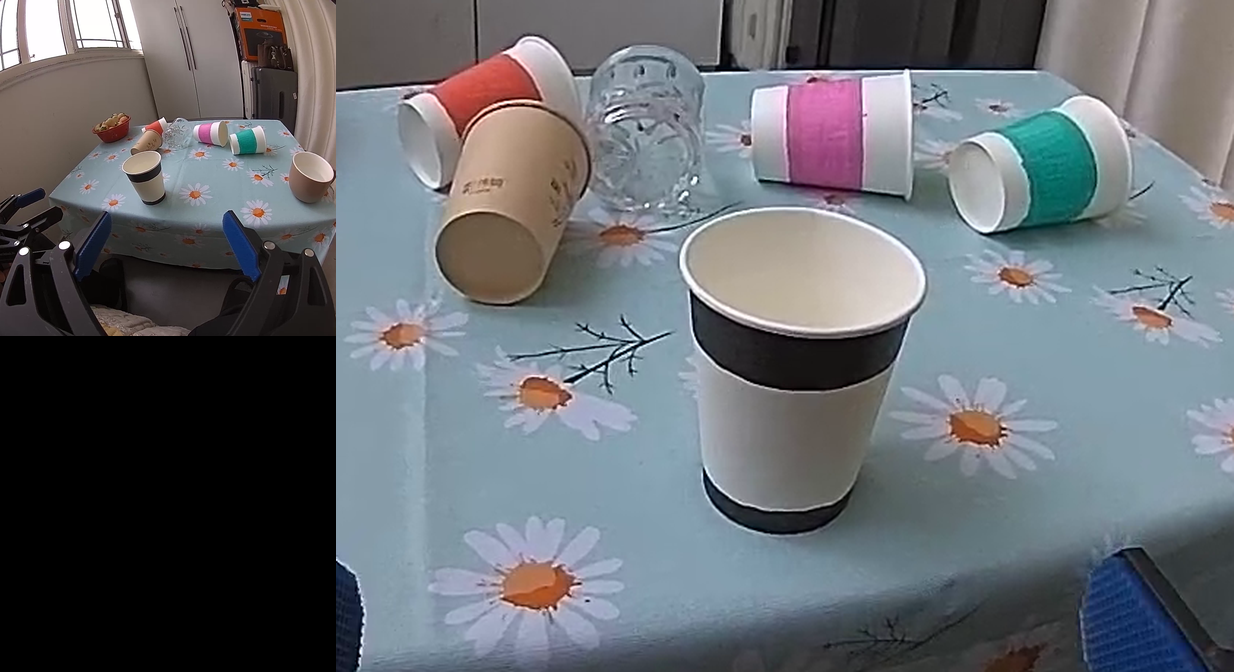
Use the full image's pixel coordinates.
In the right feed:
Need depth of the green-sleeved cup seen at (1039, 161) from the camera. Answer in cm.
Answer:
The camera is 47.2cm from the green-sleeved cup seen at (1039, 161).
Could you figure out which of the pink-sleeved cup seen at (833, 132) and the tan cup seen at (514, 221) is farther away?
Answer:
The pink-sleeved cup.
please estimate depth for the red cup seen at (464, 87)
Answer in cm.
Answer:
I'd estimate 48.6cm.
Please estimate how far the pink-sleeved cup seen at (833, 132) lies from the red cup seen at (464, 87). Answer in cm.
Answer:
About 21.0cm.
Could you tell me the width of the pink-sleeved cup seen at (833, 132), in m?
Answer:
About 0.092m across.
